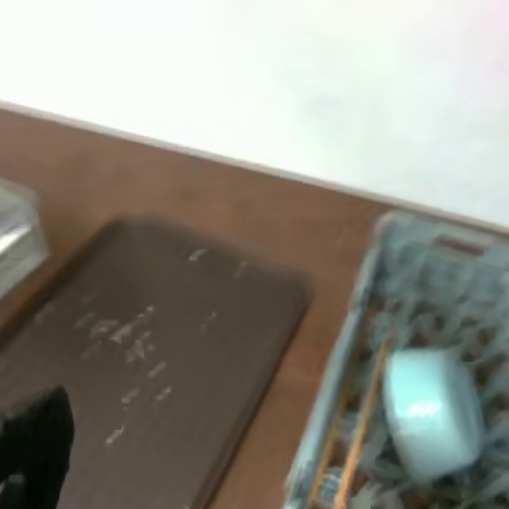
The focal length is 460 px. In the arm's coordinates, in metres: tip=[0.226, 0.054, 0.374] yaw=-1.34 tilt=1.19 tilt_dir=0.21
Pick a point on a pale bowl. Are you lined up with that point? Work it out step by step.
Pale bowl: at (430, 410)
Where the gripper would land, going straight down: below the image
Gap right in the image ~ 0.125 m
Gap up in the image ~ 0.128 m
Image right, in the arm's axes = (cos(yaw), sin(yaw)) = (cos(-1.34), sin(-1.34)) = (0.229, -0.973)
Image up, in the arm's axes = (-sin(yaw), cos(yaw)) = (0.973, 0.229)
Move = gap right * image right + gap up * image up = 0.125 * (0.229, -0.973) + 0.128 * (0.973, 0.229) = (0.153, -0.092) m
New position = tip + move = (0.226, 0.054) + (0.153, -0.092) = (0.379, -0.038) m
Distance to move = sqrt(0.153**2 + (-0.092)**2) = 0.179 m
Lined up (within 0.02 m)? 0.179 >= 0.02, so no
